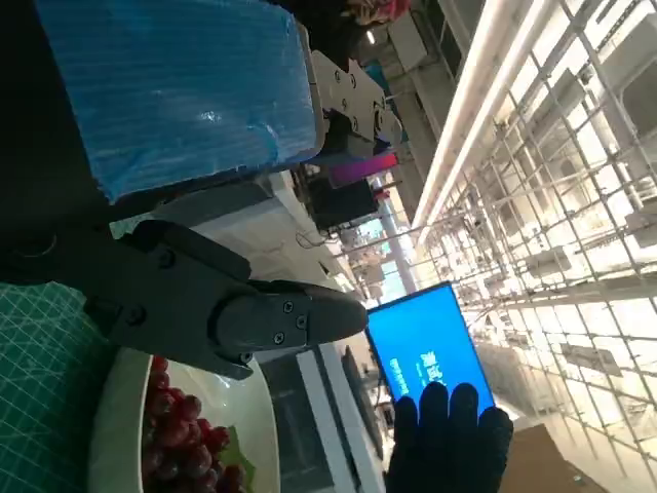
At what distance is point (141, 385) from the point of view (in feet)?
0.878

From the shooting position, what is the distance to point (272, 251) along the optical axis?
7.929 ft

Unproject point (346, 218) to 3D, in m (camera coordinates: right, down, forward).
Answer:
(0.104, -0.166, 2.170)

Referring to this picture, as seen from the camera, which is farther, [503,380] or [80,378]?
[503,380]

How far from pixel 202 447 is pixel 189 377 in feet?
0.416

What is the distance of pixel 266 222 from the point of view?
195.9cm

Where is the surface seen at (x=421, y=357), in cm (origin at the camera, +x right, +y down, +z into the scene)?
(34.6, 39.9, 147.5)

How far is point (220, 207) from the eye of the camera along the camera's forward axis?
6.309 feet

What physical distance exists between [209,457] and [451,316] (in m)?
1.303

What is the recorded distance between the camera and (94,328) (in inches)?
11.92

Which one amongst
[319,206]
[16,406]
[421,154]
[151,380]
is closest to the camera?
[16,406]

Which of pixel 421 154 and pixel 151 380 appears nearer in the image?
pixel 151 380

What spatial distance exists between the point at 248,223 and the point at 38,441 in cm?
173.1

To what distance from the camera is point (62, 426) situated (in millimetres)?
242

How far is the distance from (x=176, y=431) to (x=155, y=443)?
15mm

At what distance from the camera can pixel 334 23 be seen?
188.1 centimetres

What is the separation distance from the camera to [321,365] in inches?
54.04
